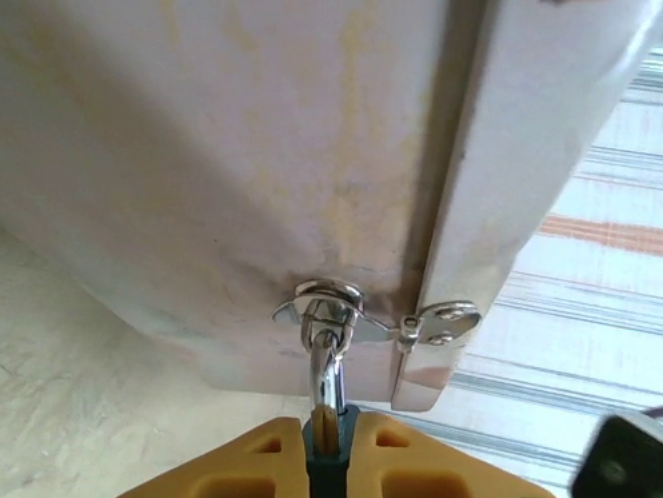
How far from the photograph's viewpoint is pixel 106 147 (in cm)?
6.2

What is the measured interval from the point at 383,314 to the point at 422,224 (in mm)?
32

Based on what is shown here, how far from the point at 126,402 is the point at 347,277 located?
0.141 m

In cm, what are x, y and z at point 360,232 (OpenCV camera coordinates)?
(0.4, -0.2, 7.2)

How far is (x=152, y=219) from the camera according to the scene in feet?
0.251

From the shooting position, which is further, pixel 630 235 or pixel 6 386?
pixel 630 235

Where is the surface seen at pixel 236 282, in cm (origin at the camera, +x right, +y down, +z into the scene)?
(-1.7, 0.6, 9.3)

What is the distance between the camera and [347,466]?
0.241 ft

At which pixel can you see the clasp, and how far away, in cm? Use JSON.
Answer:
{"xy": [327, 302], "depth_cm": 8.9}

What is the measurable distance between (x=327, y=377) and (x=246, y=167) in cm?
3.9

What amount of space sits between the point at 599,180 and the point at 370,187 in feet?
2.471

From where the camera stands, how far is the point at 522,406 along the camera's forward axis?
676mm

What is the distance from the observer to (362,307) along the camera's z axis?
9.3cm

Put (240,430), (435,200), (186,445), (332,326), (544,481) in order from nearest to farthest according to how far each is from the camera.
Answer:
(435,200) < (332,326) < (186,445) < (240,430) < (544,481)

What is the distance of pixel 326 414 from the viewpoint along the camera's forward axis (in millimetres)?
85

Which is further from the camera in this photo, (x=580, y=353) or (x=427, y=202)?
(x=580, y=353)

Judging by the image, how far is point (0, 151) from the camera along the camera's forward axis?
0.218 feet

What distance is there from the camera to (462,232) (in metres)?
0.068
